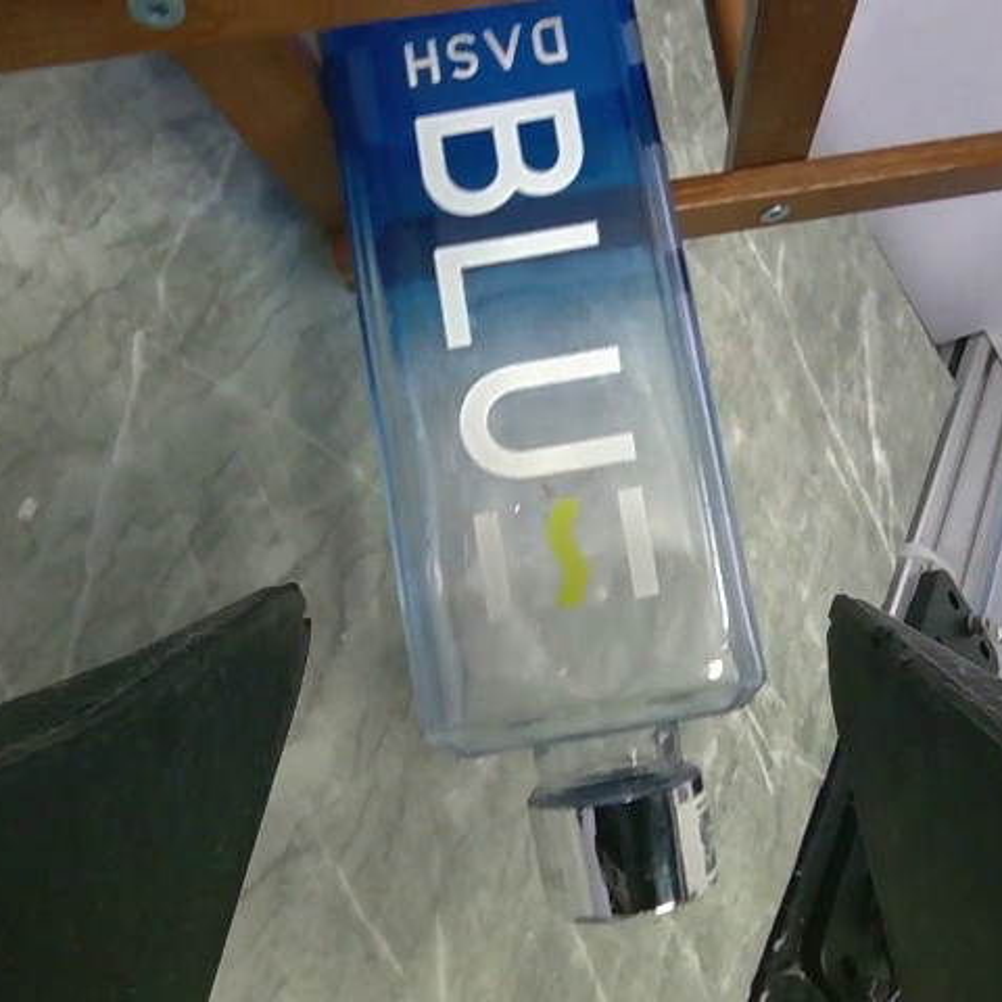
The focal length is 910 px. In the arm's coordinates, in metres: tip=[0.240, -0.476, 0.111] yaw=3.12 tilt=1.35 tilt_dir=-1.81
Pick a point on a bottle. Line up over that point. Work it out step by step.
Bottle: at (568, 562)
Spot straight below the gripper: (564, 612)
Offset right in the image ≈ 0.000 m
Offset up in the image ≈ 0.008 m
Image right, in the arm's axes = (cos(yaw), sin(yaw)) = (cos(3.12), sin(3.12)) = (-1.000, 0.022)
Image up, in the arm's axes = (-sin(yaw), cos(yaw)) = (-0.022, -1.000)
Move = offset right × image right + offset up × image up = 0.000 × (-1.000, 0.022) + 0.008 × (-0.022, -1.000) = (0.000, -0.008) m
Goal = tip + move = (0.240, -0.476) + (0.000, -0.008) = (0.240, -0.484) m
Length of the move = √(0.000² + (-0.008)²) = 0.008 m
Lined up already (within 0.02 m)? 0.008 < 0.02, so yes
